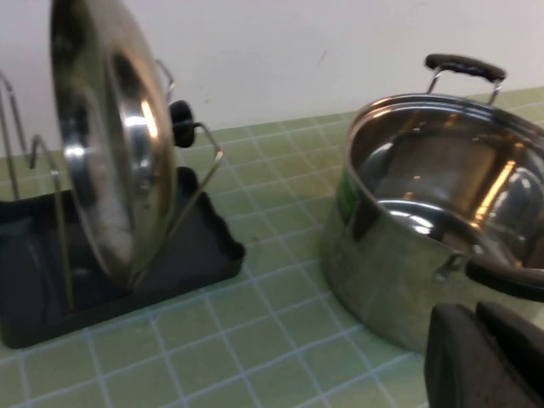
1. Using depth, how far is the surface at x=528, y=225 from the surface at x=293, y=264? Report lengths in cm. Digits only.
22.5
2. In terms of distance to the camera, which is greater: the surface at x=368, y=93 or the surface at x=470, y=103?
surface at x=368, y=93
3. Taking depth into account, what's the distance between the surface at x=42, y=277 and the surface at x=66, y=218? Report lengths in cm. Digits only.
7.7
4. Does the surface at x=66, y=218 fall at a range of less than 80 cm from the camera? (Y/N)
Y
5. For my depth test, please say which of the surface at x=279, y=233 and the surface at x=42, y=277 is the farther object.
surface at x=279, y=233
6. how far apart the surface at x=279, y=233 and the surface at x=470, y=103
Report lengths in cm. Digits only.
22.7
